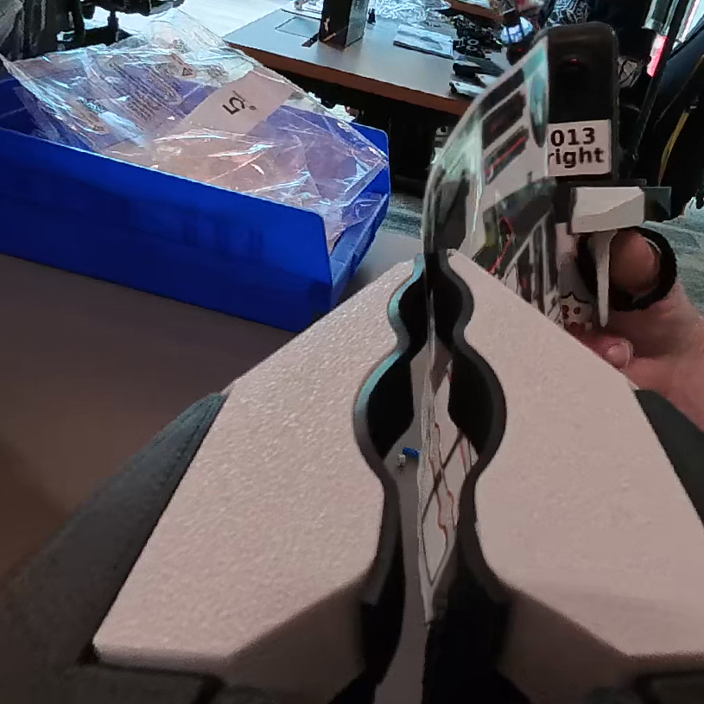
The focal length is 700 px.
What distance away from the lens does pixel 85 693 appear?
65 mm

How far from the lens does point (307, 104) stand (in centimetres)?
59.6

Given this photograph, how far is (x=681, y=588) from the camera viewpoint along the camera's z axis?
0.066m

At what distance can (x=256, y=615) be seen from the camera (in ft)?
0.226

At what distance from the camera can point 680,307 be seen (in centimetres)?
35.4

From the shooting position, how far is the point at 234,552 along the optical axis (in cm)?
7.6

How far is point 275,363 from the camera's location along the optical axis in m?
0.103

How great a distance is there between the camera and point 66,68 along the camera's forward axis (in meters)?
0.542
